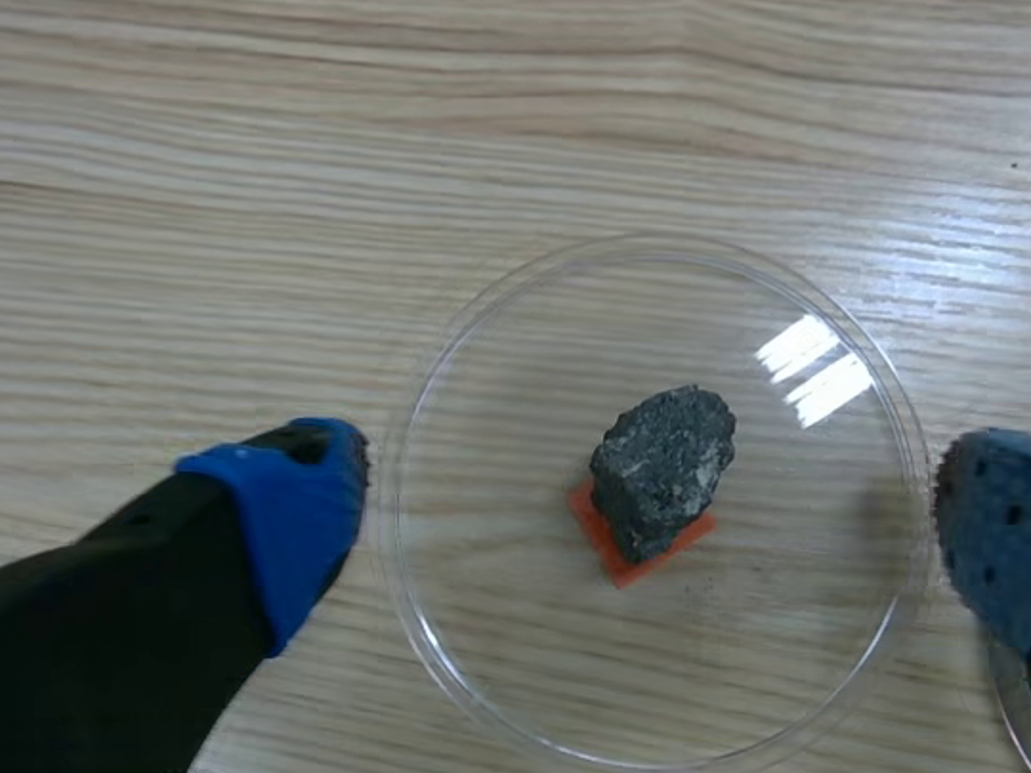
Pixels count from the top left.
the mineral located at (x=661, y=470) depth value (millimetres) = 117
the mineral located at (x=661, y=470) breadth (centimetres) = 2
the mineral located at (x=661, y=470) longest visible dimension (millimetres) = 28
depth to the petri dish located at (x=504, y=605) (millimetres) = 138
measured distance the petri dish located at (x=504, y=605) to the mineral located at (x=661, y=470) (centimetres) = 4
